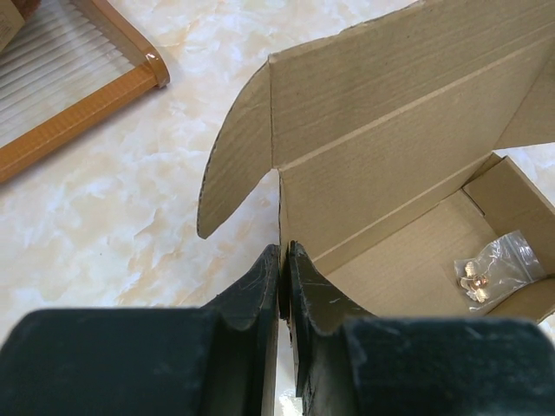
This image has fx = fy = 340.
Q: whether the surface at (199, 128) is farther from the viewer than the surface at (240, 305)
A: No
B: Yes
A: B
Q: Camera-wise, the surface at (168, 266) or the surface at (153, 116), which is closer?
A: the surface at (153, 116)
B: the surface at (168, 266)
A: B
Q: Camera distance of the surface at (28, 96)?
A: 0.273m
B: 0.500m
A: A
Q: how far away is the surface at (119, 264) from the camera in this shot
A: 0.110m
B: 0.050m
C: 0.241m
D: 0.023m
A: C
